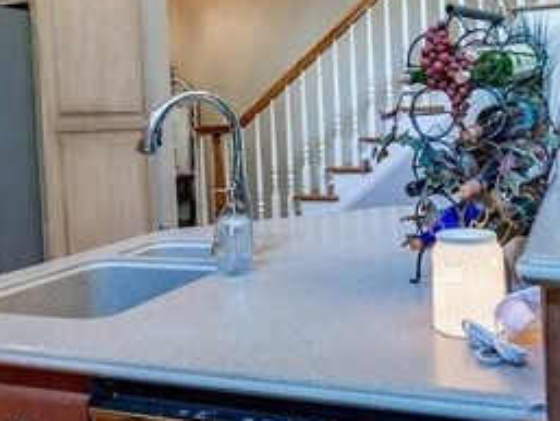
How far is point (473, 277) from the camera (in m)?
1.089
